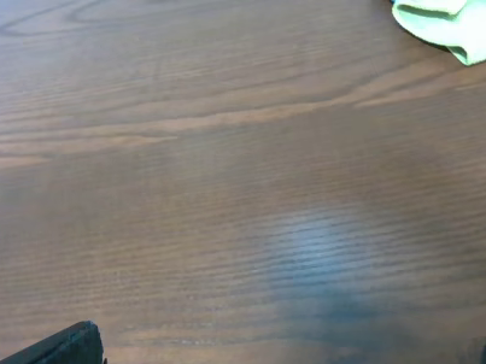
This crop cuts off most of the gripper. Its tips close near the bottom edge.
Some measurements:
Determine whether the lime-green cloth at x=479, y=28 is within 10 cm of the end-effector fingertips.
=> no
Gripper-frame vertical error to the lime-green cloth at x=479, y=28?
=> up by 7.8 cm
